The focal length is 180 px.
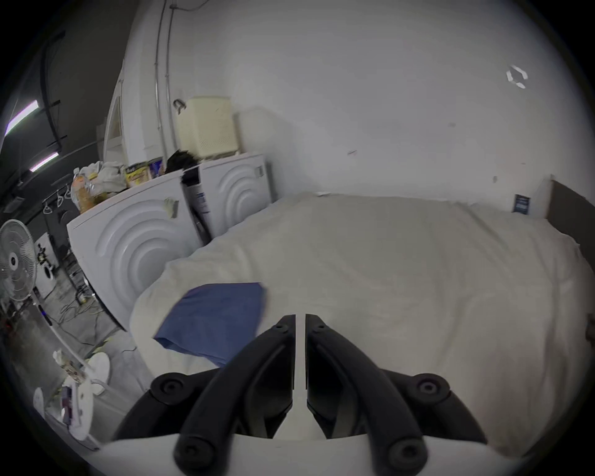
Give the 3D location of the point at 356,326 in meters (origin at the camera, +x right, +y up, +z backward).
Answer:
(0.108, -0.162, -0.287)

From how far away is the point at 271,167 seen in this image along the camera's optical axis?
132.5 centimetres

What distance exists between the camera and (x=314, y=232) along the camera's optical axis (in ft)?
2.048

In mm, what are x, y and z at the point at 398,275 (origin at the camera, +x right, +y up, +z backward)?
(240, -89, -376)

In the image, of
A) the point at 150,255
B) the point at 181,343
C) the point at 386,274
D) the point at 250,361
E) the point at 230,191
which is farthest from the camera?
the point at 230,191

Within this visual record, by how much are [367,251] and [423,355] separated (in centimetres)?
32.2

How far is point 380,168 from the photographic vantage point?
96.2 centimetres

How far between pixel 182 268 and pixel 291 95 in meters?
1.231

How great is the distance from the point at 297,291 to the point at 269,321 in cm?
9.8

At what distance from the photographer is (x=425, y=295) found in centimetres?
30.5

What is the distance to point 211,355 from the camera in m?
0.240

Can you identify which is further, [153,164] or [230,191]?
[230,191]

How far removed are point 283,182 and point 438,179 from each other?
1102 mm

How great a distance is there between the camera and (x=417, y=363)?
0.194 meters

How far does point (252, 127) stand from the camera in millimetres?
1214

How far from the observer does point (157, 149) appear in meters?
1.098

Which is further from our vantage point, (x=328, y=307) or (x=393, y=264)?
(x=393, y=264)

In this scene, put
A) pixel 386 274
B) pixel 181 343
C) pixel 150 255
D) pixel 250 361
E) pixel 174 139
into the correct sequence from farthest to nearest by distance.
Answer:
pixel 174 139 > pixel 150 255 > pixel 386 274 > pixel 181 343 > pixel 250 361

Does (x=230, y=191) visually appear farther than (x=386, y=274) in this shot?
Yes

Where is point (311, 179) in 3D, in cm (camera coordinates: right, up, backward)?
(9.5, 42.2, -122.3)

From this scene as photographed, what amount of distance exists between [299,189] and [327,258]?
0.932 meters

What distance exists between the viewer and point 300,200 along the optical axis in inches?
39.53

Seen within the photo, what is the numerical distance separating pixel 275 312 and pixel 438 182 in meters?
1.119
